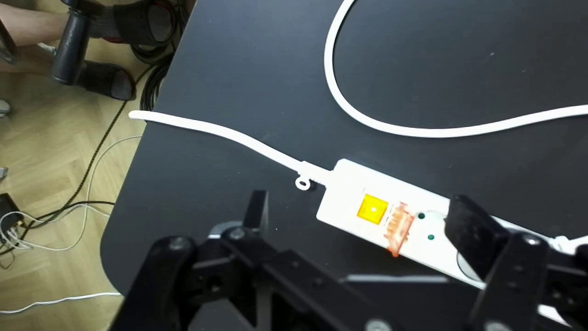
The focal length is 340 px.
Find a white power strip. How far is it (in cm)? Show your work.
Pixel: (366, 194)
Edge pixels: (399, 252), (424, 189)
Size in pixels = √((424 − 399)² + (252 − 189)²) = 68 px
Actual size ≈ 5.7 cm
Depth = focal length × actual size / size in pixels = 340 × 5.7 / 68 = 28.5 cm
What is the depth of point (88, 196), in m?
1.343
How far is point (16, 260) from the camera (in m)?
1.539
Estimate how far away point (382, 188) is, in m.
0.263
